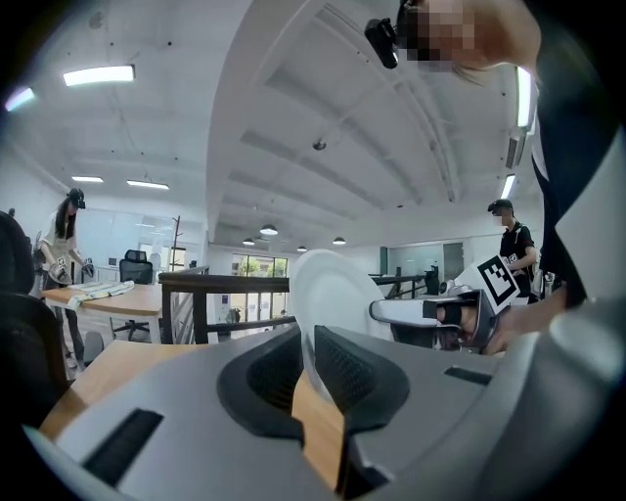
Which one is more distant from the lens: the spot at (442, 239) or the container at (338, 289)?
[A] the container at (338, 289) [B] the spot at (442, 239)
B
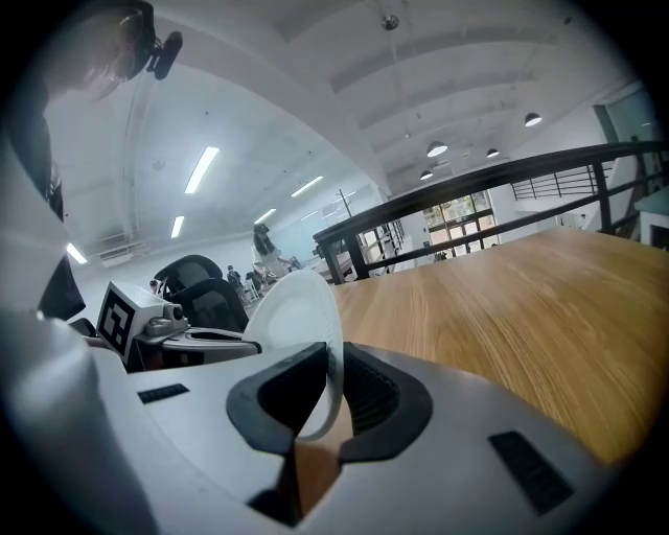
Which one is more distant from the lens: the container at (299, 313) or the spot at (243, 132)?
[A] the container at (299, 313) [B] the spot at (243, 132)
B
